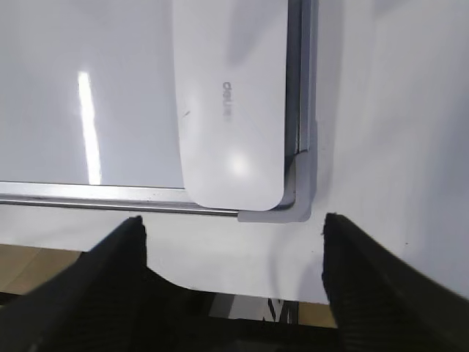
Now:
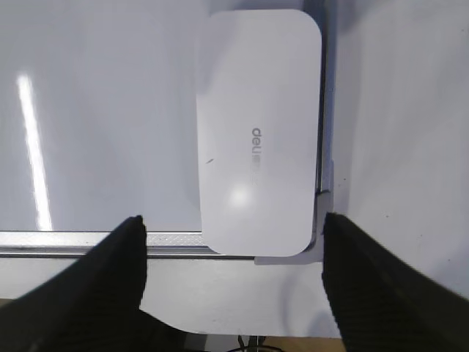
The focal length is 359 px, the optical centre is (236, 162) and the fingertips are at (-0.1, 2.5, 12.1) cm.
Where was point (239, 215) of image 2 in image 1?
[215, 170]
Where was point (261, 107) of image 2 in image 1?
[231, 62]
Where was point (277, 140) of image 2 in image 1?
[246, 94]
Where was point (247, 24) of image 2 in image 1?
out of view
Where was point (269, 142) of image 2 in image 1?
[239, 96]
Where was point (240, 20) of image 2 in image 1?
out of view
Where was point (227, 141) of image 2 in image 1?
[201, 94]
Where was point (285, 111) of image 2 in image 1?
[253, 65]
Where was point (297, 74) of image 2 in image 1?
[264, 30]
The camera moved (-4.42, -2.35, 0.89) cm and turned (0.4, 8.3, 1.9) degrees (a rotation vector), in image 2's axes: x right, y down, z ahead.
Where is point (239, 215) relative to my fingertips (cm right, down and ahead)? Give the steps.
In image 1: (215, 170)
Lens distortion: small
Without the rotation = (215, 170) rotated by (-0.4, -8.3, -1.9) degrees = (162, 174)
Parallax in x = 162 - 239 = -77 px
Pixels from centre = 162 - 236 = -74 px
Depth = (focal length * move right - pixels from centre * move ahead) / parallax = (359 * (-4.42) - (-74) * 0.89) / (-77) = (-1586.78 - (-65.86)) / (-77) = -1520.92 / (-77) = 19.8 cm
Right of the camera = (x - centre x) * depth / focal length = (239 - 236) * 19.8 / 359 = 0.2 cm
Down from the camera = (y - centre y) * depth / focal length = (215 - 162) * 19.8 / 359 = 2.9 cm
Offset = (right, down, depth) - fingertips = (0.2, 2.9, 19.8) - (-0.1, 2.5, 12.1) = (0.3, 0.4, 7.7) cm
Is that point where the fingertips would close? no
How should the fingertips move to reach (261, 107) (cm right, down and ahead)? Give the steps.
In image 1: (231, 62)
Lens distortion: small
Without the rotation = (231, 62) rotated by (-0.4, -8.3, -1.9) degrees = (175, 64)
Parallax in x = 175 - 261 = -86 px
Pixels from centre = 175 - 236 = -61 px
Depth = (focal length * move right - pixels from centre * move ahead) / parallax = (359 * (-4.42) - (-61) * 0.89) / (-86) = (-1586.78 - (-54.29)) / (-86) = -1532.49 / (-86) = 17.8 cm
Right of the camera = (x - centre x) * depth / focal length = (261 - 236) * 17.8 / 359 = 1.2 cm
Down from the camera = (y - centre y) * depth / focal length = (107 - 162) * 17.8 / 359 = -2.7 cm
Offset = (right, down, depth) - fingertips = (1.2, -2.7, 17.8) - (-0.1, 2.5, 12.1) = (1.3, -5.2, 5.7) cm
Is that point where the fingertips would close? no
